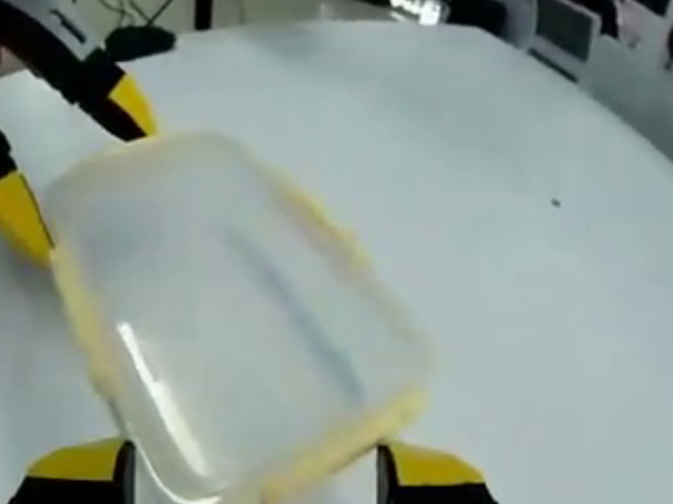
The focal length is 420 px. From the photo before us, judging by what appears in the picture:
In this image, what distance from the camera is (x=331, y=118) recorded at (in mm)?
396

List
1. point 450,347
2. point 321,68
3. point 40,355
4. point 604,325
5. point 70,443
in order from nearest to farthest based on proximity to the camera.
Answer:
point 70,443
point 40,355
point 450,347
point 604,325
point 321,68

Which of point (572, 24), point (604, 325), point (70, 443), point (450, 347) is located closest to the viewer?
point (70, 443)

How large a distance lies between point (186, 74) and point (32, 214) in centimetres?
33.4

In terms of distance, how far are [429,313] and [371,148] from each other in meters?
0.177

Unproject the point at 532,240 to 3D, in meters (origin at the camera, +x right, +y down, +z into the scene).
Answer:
(0.168, -0.011, 0.332)

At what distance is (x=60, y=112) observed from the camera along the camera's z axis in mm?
332

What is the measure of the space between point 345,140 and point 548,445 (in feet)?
0.957

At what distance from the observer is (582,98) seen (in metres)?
0.738

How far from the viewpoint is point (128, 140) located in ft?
0.685

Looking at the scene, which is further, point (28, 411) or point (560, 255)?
point (560, 255)

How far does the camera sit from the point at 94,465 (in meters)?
0.076

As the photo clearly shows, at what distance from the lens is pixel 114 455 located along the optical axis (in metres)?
0.082

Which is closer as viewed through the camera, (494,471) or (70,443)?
(70,443)

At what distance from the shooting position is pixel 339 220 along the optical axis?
294 mm

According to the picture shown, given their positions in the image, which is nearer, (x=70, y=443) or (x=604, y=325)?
(x=70, y=443)

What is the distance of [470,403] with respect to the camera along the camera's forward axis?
0.707 ft

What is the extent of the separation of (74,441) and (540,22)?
2416 mm

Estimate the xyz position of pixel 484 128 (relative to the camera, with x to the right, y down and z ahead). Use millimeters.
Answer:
(180, -143, 466)

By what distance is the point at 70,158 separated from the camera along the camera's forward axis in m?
0.285

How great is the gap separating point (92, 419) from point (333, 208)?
0.209 m

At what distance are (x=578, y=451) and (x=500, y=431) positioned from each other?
0.062 m

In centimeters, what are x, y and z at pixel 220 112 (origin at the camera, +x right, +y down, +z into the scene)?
(-10.5, -13.2, 36.8)
